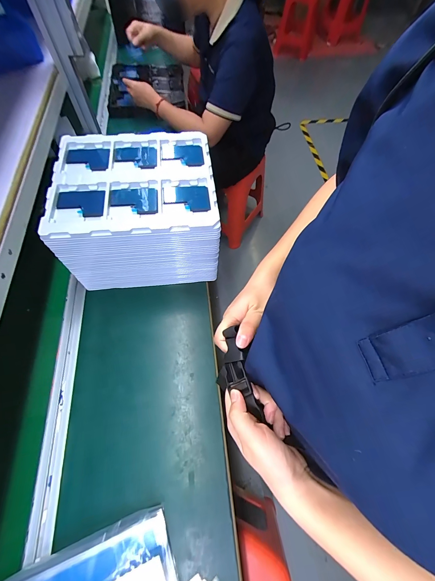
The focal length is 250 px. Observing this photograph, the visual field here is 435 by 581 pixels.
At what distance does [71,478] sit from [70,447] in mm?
49

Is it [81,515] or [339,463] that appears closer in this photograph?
[339,463]

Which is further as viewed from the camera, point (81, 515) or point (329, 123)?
point (329, 123)

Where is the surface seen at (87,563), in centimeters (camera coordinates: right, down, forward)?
(-19.0, 39.9, 37.1)

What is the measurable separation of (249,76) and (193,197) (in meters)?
0.609

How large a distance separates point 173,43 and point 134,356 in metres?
1.252

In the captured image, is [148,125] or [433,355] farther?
[148,125]

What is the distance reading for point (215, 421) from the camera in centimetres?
50.8

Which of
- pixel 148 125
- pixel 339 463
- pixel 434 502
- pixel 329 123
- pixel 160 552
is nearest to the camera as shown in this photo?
pixel 434 502

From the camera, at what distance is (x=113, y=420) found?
480 mm

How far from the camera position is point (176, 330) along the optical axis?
588mm

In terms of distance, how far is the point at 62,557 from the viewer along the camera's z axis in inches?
15.11

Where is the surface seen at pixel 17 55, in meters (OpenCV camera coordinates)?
(-0.517, -0.607, 0.653)

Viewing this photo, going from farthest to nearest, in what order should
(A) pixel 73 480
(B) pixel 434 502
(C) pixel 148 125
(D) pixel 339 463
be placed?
(C) pixel 148 125, (A) pixel 73 480, (D) pixel 339 463, (B) pixel 434 502

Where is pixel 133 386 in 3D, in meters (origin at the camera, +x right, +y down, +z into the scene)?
(-0.173, 0.196, 0.520)

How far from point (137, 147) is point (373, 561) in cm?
72.1

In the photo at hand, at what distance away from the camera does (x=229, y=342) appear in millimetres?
325

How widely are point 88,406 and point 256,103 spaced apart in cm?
105.5

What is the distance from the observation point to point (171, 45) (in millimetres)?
1043

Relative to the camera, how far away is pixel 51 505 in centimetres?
43.4

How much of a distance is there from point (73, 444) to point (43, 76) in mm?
939

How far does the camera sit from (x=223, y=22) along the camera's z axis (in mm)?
754

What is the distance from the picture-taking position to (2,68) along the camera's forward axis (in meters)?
0.647
